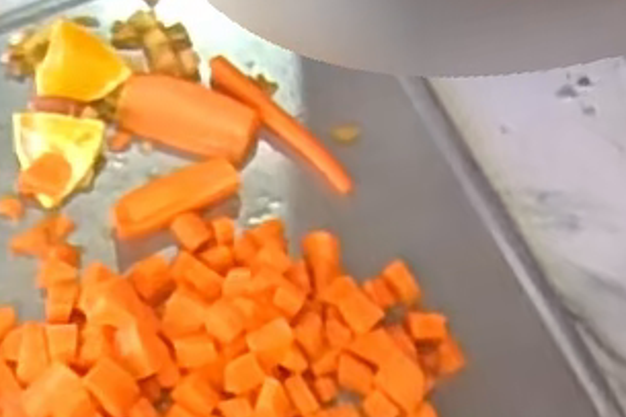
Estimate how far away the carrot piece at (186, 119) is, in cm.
58.9
